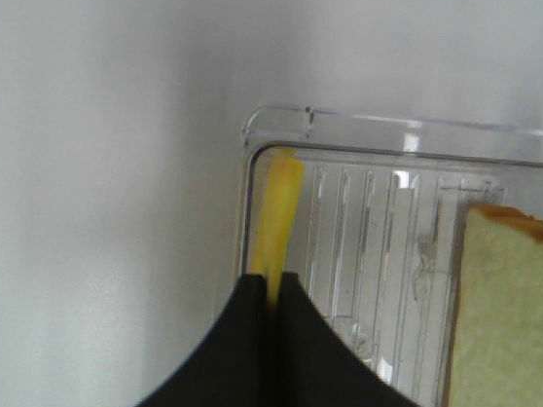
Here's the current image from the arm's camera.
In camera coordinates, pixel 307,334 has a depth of 0.089 m.
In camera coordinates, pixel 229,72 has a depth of 0.186 m.
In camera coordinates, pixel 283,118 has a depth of 0.194 m.
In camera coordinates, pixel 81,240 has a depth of 0.184 m.
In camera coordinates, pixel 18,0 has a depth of 0.167 m.
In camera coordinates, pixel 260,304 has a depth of 0.101 m.
